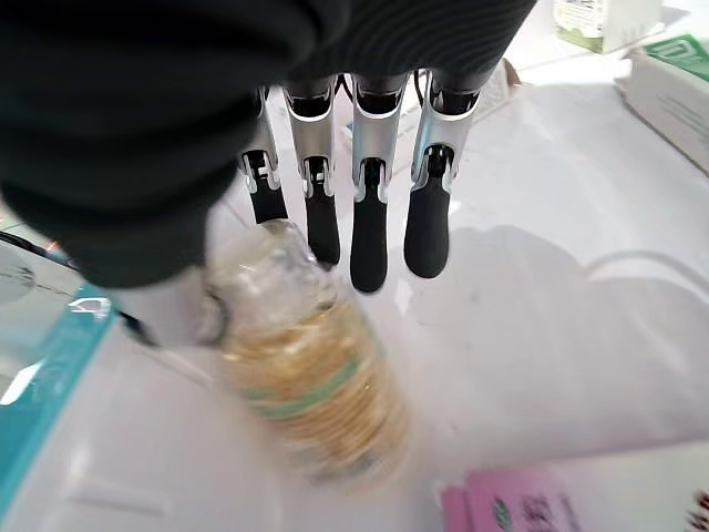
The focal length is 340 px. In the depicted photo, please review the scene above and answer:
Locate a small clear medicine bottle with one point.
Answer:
(316,388)

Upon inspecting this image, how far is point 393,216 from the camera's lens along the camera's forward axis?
0.23 m

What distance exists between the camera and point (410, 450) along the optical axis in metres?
0.14

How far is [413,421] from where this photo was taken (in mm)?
140

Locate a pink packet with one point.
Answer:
[521,504]
